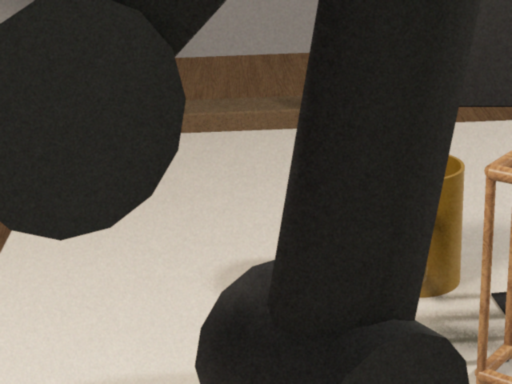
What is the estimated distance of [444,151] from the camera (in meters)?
0.423

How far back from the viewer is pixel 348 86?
16.02 inches

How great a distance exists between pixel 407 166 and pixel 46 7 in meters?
0.159

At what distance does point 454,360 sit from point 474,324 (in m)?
0.455

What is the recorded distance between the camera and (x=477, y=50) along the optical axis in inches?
73.45

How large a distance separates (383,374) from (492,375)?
1.269ft

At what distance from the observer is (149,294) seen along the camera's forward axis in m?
0.956

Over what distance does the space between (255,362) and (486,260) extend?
1.146 ft

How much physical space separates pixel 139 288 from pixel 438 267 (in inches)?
10.92

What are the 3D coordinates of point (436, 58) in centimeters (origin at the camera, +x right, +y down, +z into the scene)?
(7.1, -5.2, 40.3)

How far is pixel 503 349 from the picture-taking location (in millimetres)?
810

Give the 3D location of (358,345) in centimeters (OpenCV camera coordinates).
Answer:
(4.2, 6.2, 41.5)

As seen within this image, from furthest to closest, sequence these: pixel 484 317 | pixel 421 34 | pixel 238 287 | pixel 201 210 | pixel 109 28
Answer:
1. pixel 201 210
2. pixel 484 317
3. pixel 238 287
4. pixel 421 34
5. pixel 109 28

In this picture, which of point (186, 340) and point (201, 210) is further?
point (201, 210)

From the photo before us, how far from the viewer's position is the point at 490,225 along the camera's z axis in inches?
29.05

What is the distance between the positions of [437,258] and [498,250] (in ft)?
0.423

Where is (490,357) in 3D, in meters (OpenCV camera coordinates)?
(0.182, 0.129, 0.801)

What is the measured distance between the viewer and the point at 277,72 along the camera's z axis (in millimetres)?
4748

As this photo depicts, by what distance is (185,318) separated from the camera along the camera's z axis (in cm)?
90.9

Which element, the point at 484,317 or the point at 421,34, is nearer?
the point at 421,34

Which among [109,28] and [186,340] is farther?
[186,340]

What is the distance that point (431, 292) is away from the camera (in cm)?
92.8

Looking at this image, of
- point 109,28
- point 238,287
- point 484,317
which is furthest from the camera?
point 484,317
